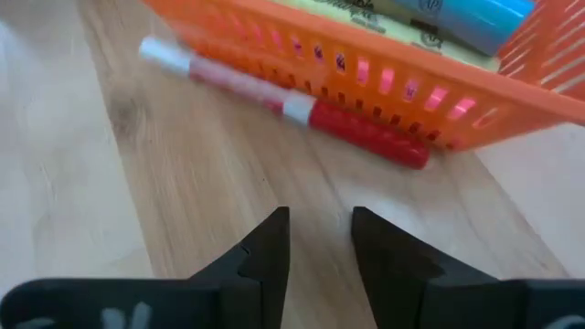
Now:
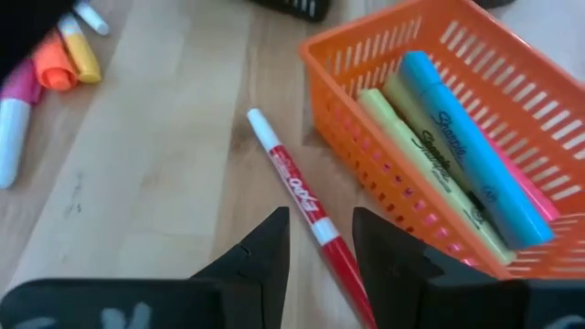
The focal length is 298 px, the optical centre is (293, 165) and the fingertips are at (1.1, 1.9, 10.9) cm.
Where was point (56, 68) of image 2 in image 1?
out of view
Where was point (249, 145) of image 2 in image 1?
[137, 119]
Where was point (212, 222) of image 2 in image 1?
[138, 233]
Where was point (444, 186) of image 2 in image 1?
[376, 29]
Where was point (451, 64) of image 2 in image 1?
out of view
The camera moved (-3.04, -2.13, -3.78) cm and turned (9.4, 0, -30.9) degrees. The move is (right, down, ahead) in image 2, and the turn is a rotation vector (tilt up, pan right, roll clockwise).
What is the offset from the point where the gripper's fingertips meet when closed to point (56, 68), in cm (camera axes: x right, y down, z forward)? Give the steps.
Match in image 1: out of view, so can't triangulate
Depth by eye ≈ 17.4 cm
Right of the camera ≈ -14.1 cm
Down from the camera ≈ -5.7 cm
Offset = (right, down, depth) − fingertips = (-14.1, -5.7, 17.4) − (1.1, 1.9, 10.9) = (-15.2, -7.6, 6.5) cm
Would the fingertips close on that exact spot? no
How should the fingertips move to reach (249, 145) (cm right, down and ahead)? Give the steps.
Match in image 1: (137, 119)
Lens distortion: small
Without the rotation = (137, 119) rotated by (-9.4, 0, 30.9) degrees = (174, 95)
Parallax in x = 174 − 249 = -75 px
Pixels from centre = 174 − 293 = -119 px
Depth = (focal length × move right − pixels from centre × move ahead) / parallax = (298 × (-3.04) − (-119) × (-3.78)) / (-75) = (-905.92 − 449.82) / (-75) = -1355.74 / (-75) = 18.1 cm
Right of the camera = (x − centre x) × depth / focal length = (249 − 293) × 18.1 / 298 = -2.7 cm
Down from the camera = (y − centre y) × depth / focal length = (145 − 165) × 18.1 / 298 = -1.2 cm
Offset = (right, down, depth) − fingertips = (-2.7, -1.2, 18.1) − (1.1, 1.9, 10.9) = (-3.8, -3.1, 7.2) cm
Would the fingertips close on that exact spot? no
